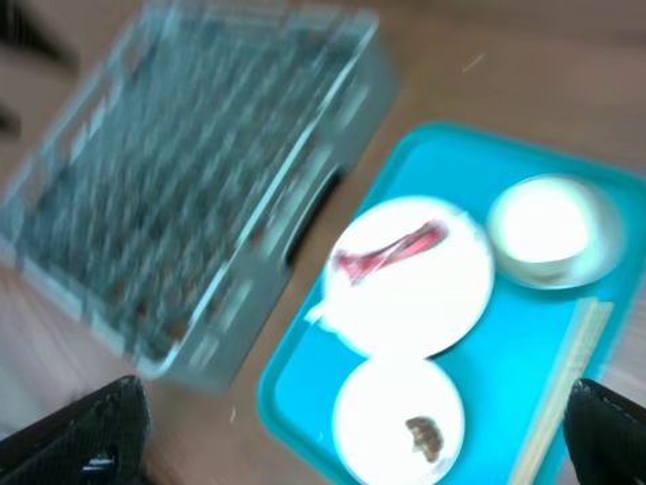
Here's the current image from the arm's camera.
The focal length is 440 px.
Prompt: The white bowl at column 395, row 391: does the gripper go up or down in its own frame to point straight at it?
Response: down

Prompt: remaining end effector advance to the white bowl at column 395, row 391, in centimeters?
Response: 26.2

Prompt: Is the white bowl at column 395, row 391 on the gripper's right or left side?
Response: right

